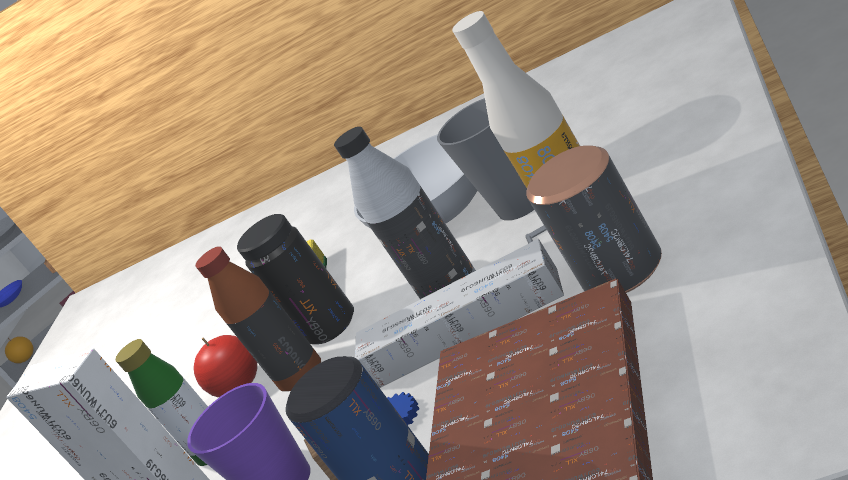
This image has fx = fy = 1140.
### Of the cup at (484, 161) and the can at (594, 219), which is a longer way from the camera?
The cup

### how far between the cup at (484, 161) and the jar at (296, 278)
0.215m

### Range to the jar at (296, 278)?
1.114m

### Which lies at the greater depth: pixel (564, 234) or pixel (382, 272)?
Pixel (382, 272)

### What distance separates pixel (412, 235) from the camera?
1.035m

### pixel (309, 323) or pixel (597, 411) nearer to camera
Pixel (597, 411)

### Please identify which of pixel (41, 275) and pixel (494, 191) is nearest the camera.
Pixel (494, 191)

